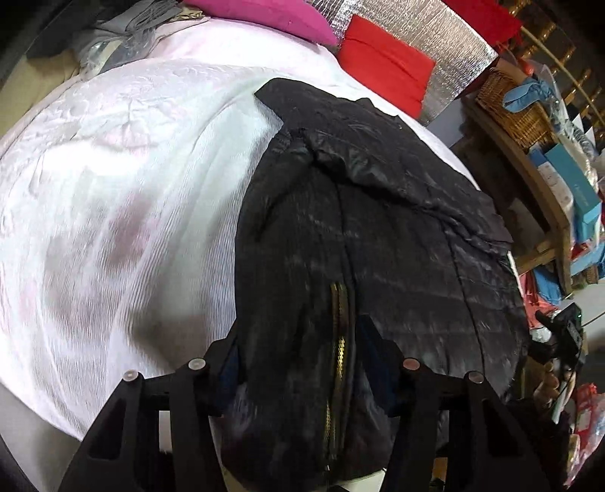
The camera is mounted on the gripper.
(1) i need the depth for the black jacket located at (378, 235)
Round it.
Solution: 21cm
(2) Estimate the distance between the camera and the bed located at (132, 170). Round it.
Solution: 16cm
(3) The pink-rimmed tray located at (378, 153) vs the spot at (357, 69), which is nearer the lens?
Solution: no pink-rimmed tray visible
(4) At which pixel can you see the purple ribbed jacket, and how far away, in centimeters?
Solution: not in the image
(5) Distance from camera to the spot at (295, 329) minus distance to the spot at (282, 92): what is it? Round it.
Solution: -9cm
